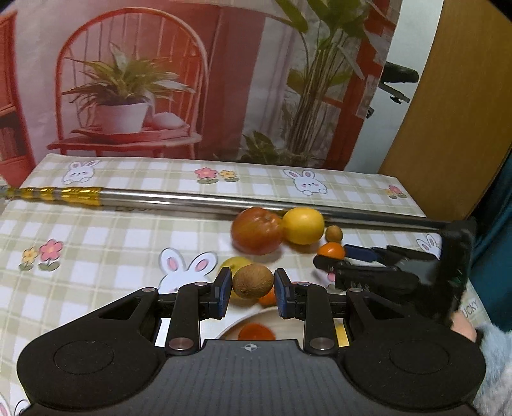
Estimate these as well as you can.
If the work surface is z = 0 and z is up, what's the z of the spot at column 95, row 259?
Relative to the work surface, the height of the spot at column 95, row 259 is 0.000 m.

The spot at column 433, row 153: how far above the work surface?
Relative to the work surface, the height of the spot at column 433, row 153 is 0.131 m.

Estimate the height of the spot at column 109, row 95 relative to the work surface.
The spot at column 109, row 95 is 0.095 m above the work surface.

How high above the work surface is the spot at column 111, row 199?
Relative to the work surface, the height of the spot at column 111, row 199 is 0.020 m.

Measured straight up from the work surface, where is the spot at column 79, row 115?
The spot at column 79, row 115 is 0.050 m above the work surface.

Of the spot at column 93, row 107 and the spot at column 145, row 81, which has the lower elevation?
The one that's lower is the spot at column 93, row 107.

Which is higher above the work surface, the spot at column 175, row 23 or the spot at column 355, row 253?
Of the spot at column 175, row 23 and the spot at column 355, row 253, the spot at column 175, row 23 is higher.

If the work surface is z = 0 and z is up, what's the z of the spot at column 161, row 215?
Measured up from the work surface, the spot at column 161, row 215 is at 0.000 m.

